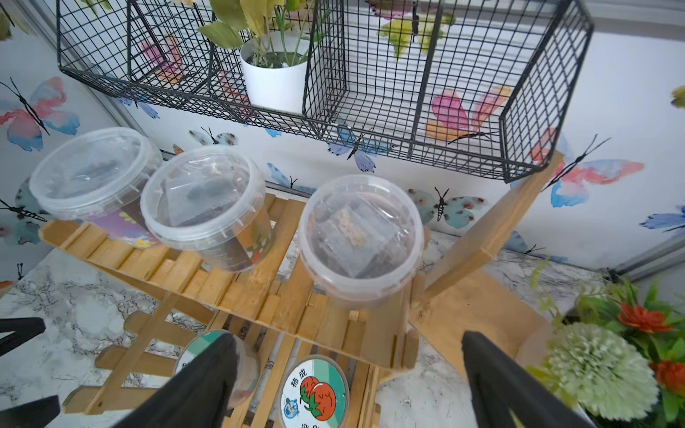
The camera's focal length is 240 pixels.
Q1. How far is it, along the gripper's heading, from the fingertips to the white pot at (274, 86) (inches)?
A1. 8.6 in

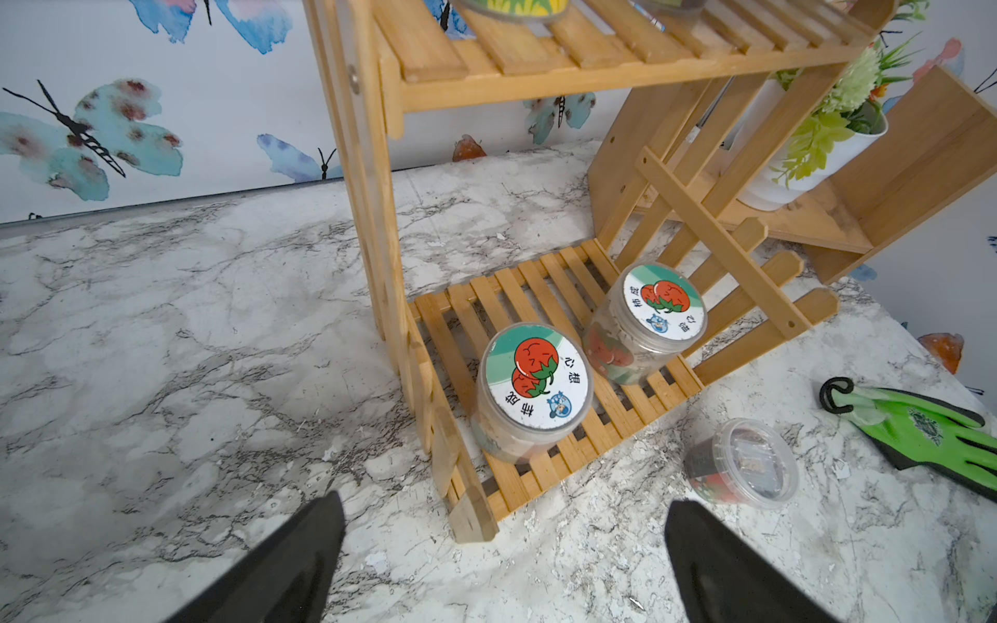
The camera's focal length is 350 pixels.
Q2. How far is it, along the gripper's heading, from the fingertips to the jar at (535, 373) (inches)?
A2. 5.6 in

